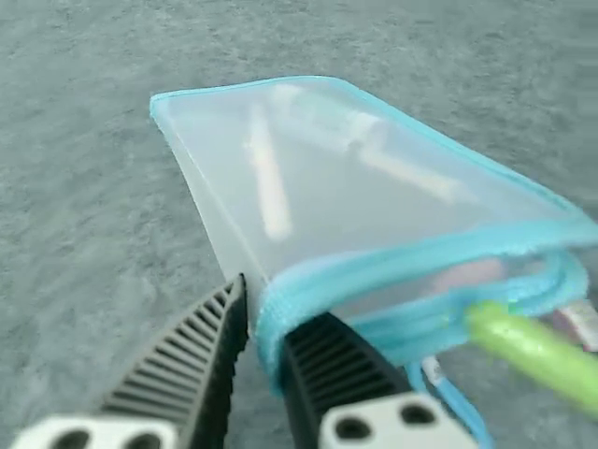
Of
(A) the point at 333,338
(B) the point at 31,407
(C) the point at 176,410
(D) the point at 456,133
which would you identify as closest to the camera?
(C) the point at 176,410

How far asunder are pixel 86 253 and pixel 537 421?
0.23 m

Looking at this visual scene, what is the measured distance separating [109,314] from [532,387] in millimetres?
196

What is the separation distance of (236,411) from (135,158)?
151 millimetres

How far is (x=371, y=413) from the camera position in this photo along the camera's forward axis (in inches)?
2.90

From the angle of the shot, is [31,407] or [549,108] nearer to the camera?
[31,407]

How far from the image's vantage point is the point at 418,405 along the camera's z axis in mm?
76

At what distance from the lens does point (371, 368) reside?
3.52 inches

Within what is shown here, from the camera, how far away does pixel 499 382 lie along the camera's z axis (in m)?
0.19

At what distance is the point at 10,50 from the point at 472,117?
1.024 ft

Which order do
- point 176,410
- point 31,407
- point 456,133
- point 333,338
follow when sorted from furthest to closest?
point 456,133 > point 31,407 > point 333,338 > point 176,410

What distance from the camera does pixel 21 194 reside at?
233 mm

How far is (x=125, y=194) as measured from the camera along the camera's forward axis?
0.768ft

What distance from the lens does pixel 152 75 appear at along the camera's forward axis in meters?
0.28

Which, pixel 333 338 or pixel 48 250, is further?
pixel 48 250

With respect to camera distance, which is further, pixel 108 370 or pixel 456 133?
pixel 456 133

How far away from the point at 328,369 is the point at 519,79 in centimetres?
26.6

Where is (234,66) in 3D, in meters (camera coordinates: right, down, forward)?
(-0.044, -0.109, 0.288)

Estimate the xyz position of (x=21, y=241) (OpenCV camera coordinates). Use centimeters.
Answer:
(-14.3, 0.7, 21.8)

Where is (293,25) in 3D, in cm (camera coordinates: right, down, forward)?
(-0.3, -14.7, 30.9)

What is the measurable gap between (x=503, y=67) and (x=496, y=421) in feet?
0.73

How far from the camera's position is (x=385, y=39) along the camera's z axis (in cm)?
30.0

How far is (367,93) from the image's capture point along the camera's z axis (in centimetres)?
27.5
